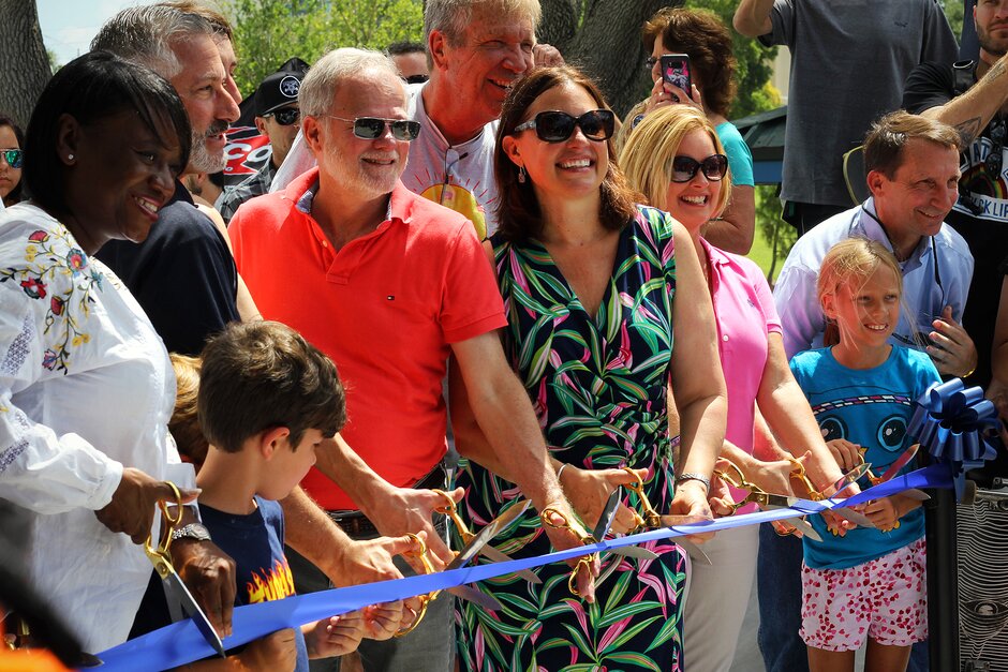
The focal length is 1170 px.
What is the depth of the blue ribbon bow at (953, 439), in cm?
363.1
